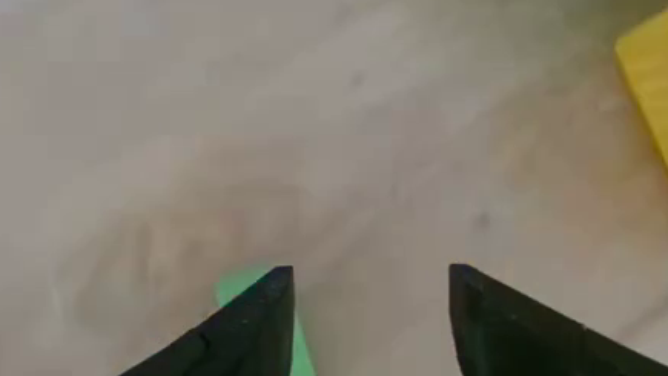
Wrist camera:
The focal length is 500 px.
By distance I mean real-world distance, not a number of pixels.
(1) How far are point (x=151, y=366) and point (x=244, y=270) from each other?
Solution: 93 mm
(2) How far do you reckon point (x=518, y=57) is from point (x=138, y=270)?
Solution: 143 mm
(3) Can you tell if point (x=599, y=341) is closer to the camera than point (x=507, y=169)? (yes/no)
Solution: Yes
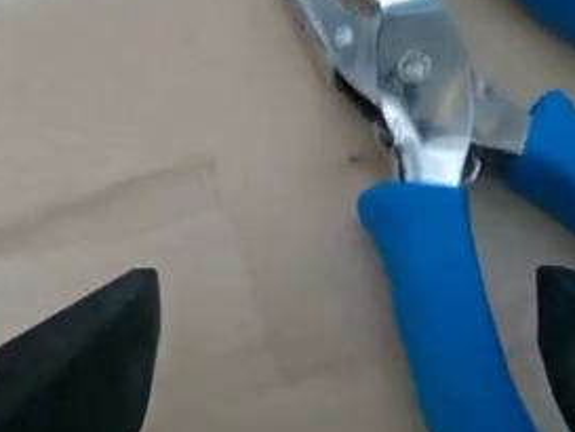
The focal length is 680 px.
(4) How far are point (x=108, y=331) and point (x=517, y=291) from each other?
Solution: 83 mm
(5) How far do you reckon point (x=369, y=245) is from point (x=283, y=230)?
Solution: 17 mm
